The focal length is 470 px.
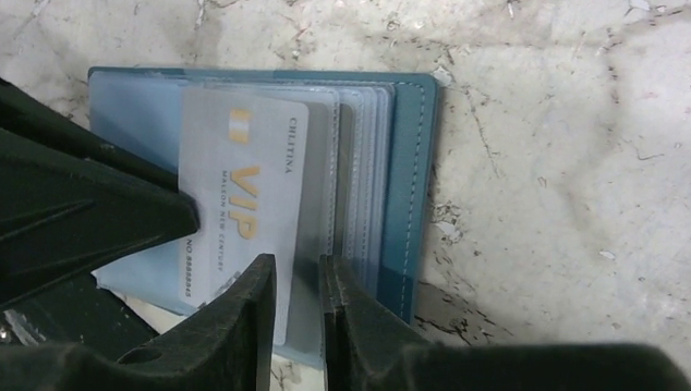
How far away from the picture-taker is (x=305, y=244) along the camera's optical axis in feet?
0.513

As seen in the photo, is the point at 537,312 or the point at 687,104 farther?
the point at 537,312

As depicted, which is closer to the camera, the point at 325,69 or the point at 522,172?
the point at 522,172

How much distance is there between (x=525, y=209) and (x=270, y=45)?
0.102m

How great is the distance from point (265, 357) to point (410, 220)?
58 millimetres

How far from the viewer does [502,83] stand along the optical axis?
0.135 meters

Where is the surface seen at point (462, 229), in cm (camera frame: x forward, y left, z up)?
(14.5, -3.5, -1.0)

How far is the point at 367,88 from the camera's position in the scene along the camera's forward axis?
143 millimetres

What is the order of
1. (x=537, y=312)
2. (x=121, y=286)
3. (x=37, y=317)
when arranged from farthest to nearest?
(x=37, y=317)
(x=121, y=286)
(x=537, y=312)

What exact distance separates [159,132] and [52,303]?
146 mm

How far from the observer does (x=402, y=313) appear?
15.0 cm

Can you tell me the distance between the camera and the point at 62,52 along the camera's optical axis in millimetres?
224

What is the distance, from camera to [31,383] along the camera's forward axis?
0.031 metres

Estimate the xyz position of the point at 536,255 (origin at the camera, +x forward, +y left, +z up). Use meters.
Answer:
(0.136, -0.054, -0.017)

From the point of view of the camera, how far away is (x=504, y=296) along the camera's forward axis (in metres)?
0.142

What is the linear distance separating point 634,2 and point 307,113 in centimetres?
9.0

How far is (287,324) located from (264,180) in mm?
51

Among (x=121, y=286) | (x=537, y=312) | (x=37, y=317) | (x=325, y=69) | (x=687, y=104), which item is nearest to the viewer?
(x=687, y=104)

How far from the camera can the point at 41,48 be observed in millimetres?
232

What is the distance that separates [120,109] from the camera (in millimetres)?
190

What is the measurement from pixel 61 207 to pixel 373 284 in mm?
103

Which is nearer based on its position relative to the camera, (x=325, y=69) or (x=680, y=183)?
(x=680, y=183)

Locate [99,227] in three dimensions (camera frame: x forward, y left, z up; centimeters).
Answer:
(15.5, 8.3, -1.1)
